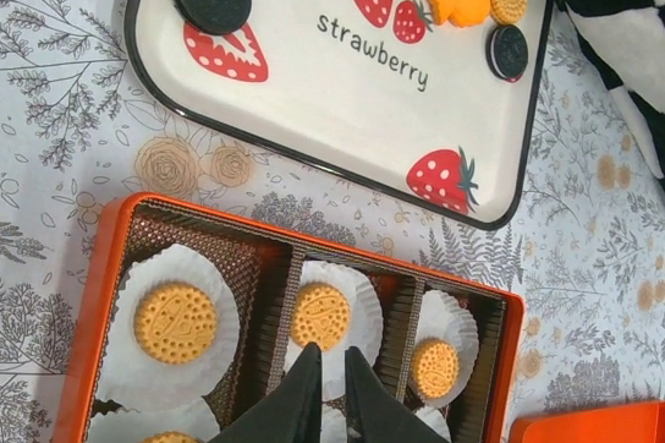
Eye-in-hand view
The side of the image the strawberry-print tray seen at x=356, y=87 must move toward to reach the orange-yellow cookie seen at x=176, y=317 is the left.
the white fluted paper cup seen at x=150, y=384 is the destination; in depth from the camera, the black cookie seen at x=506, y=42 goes closer
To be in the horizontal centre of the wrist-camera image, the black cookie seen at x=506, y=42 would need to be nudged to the left.
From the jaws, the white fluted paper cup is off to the left as seen in the photo.
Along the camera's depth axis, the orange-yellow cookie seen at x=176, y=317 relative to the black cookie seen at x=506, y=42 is closer.
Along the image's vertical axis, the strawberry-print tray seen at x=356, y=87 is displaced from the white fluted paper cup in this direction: up.
